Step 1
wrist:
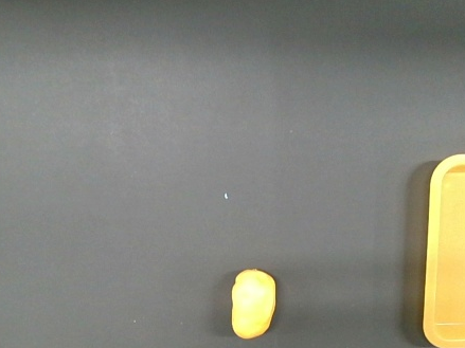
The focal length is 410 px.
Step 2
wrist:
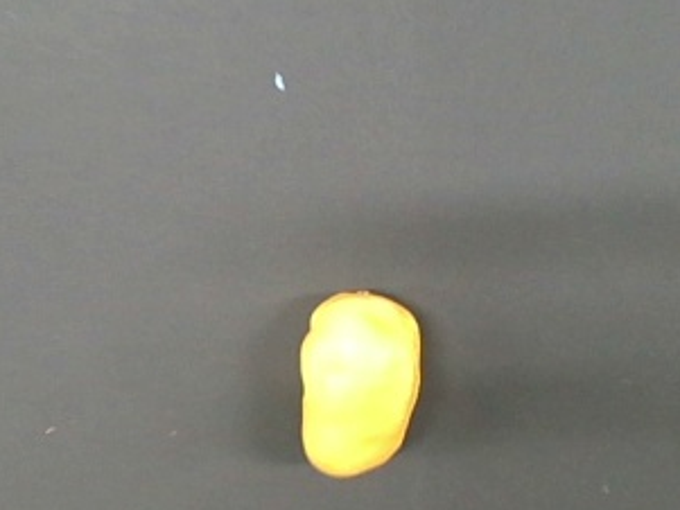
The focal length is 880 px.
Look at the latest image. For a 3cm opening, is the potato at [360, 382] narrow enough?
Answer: no
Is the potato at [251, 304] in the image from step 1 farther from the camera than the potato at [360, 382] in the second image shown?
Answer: yes
